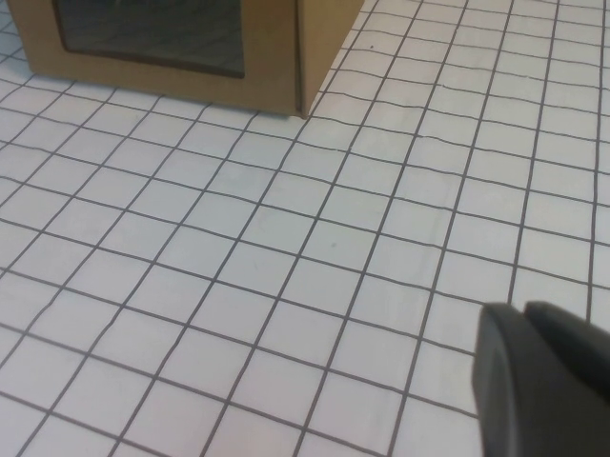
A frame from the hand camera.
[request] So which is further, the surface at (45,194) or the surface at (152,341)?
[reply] The surface at (45,194)
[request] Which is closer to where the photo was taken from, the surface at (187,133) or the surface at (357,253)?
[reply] The surface at (357,253)
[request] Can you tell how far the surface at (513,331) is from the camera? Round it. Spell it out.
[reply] Nine centimetres
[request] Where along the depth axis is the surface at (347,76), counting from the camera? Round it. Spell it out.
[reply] Fifty-six centimetres
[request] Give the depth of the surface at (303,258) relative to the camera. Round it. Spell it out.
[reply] Forty-one centimetres
